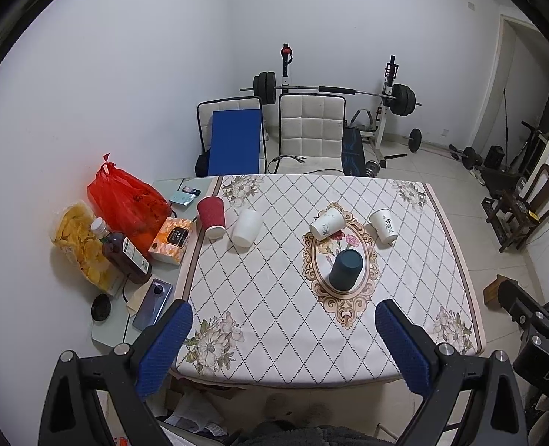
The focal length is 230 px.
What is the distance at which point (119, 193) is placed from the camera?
542mm

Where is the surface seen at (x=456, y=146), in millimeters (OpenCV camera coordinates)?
(2494, -1100, 2264)

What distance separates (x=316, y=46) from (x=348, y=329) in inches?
90.44

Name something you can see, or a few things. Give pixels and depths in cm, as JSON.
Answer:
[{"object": "barbell rack", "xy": [337, 90], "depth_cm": 173.3}, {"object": "table", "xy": [455, 242], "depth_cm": 60.2}]

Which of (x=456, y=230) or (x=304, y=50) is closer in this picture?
(x=456, y=230)

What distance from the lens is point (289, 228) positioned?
682 mm

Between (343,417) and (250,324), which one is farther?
(343,417)

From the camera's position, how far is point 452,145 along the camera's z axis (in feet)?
7.418

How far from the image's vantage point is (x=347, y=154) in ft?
6.147

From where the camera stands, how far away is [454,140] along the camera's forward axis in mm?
2193

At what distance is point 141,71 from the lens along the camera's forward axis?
639 mm

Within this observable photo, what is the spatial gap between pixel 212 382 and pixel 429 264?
0.687 metres

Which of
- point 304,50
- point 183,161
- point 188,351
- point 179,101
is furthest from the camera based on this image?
point 304,50

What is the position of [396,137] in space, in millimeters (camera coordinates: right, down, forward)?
(1483, -1068, 2363)

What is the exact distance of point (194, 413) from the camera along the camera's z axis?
0.708 meters

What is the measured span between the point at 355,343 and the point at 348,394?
74.0 centimetres

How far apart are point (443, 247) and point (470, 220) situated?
1.628 m

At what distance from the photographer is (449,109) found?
1.893 metres
